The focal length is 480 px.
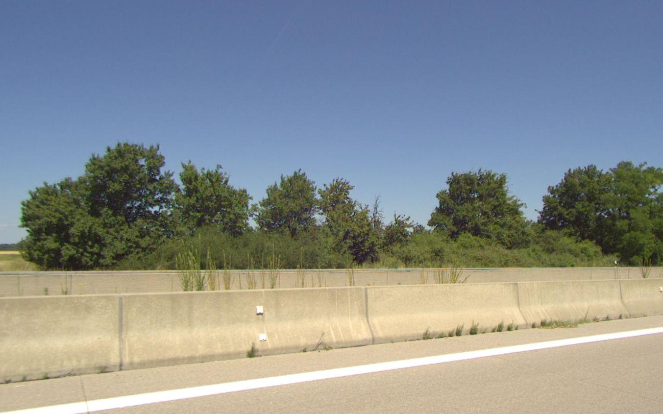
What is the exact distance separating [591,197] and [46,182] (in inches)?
2221

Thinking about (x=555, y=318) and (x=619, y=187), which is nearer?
(x=555, y=318)

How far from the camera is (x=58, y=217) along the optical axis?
2880 cm

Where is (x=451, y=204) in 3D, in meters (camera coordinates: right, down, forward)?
(13.31, -0.23, 53.80)

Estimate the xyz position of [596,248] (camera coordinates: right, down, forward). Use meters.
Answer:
(29.52, 4.47, 53.59)

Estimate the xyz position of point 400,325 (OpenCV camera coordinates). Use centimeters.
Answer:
(109, 179, 751)

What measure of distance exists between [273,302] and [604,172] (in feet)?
224

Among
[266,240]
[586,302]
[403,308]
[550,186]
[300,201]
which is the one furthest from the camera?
[550,186]

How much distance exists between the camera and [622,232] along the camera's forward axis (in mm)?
55107

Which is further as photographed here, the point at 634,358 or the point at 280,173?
the point at 280,173

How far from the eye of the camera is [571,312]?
383 inches

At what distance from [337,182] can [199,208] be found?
11626 millimetres

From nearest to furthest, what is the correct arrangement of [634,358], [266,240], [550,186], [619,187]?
[634,358]
[266,240]
[619,187]
[550,186]

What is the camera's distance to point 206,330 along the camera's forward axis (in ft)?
19.7

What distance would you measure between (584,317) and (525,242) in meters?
46.3

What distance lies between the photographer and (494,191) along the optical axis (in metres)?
51.1

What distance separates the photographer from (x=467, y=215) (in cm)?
5135

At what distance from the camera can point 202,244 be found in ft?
95.9

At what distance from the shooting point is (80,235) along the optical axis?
29028 millimetres

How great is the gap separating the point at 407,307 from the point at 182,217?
2898 cm

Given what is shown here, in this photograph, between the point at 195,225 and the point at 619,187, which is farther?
the point at 619,187

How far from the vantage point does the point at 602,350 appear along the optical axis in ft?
22.5

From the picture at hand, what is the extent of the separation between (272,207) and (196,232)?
1217 centimetres
